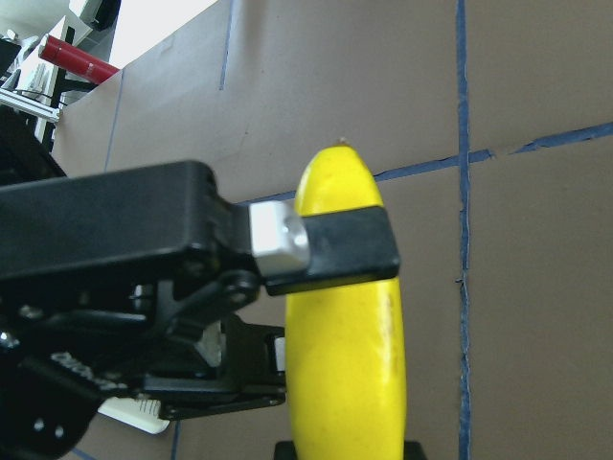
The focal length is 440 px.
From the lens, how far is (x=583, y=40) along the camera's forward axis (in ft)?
1.168

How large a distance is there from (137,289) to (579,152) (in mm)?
344

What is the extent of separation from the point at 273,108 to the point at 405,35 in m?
0.206

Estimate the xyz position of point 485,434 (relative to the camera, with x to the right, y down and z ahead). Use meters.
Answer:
(0.137, 0.159, 0.342)

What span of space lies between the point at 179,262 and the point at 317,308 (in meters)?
0.053

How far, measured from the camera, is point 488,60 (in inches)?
16.10

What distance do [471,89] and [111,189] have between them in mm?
390

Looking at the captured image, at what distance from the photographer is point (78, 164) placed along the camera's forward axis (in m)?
1.093

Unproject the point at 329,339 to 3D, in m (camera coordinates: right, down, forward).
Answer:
(0.007, 0.033, 0.132)

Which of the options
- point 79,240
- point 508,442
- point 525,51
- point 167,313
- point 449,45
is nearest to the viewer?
point 79,240

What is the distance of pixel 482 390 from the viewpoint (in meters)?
0.350

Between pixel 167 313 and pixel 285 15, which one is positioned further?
pixel 285 15

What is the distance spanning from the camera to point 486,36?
41.6cm

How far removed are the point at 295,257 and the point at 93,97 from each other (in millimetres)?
1197

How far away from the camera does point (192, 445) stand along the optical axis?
0.572m

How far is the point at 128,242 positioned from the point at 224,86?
0.661 metres

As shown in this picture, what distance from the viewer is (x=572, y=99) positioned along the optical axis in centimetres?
35.3

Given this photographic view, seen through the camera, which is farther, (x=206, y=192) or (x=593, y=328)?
(x=593, y=328)

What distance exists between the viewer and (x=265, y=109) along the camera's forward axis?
2.043 feet

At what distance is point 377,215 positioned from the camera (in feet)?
0.402

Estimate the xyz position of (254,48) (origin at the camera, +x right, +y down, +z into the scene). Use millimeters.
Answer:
(-81, -275, 675)

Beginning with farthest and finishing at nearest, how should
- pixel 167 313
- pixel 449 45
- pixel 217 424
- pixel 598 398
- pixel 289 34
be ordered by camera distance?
pixel 289 34, pixel 217 424, pixel 449 45, pixel 598 398, pixel 167 313
